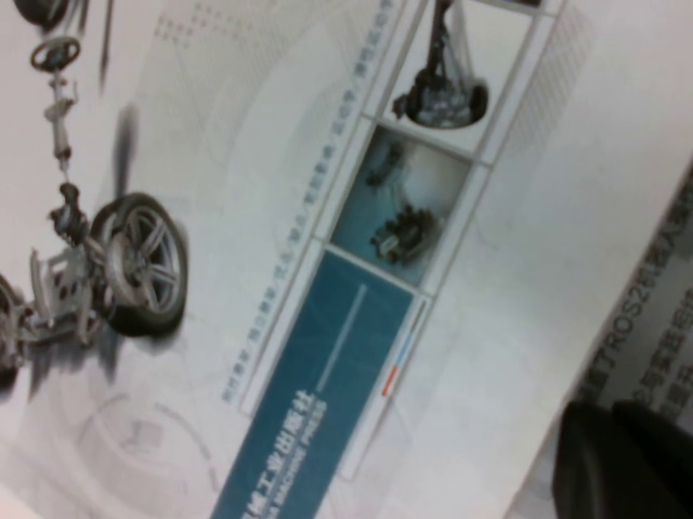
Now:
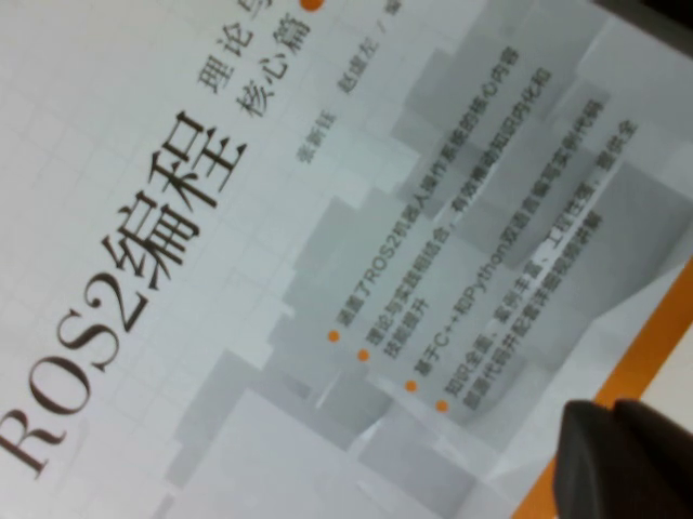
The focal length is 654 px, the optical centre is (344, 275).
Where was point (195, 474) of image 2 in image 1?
out of view
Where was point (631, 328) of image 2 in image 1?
out of view
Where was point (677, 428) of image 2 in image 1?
on the gripper
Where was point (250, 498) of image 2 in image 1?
out of view
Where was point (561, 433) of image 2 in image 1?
on the gripper
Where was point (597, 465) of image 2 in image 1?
on the gripper
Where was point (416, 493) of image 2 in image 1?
out of view
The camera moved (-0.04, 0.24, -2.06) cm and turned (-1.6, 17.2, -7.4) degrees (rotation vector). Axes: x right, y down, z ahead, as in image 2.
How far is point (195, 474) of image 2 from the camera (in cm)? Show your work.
In image 1: out of view, so can't triangulate
Depth ≈ 16.4 cm
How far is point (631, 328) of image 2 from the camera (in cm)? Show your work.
In image 1: out of view, so can't triangulate
Depth ≈ 15.1 cm
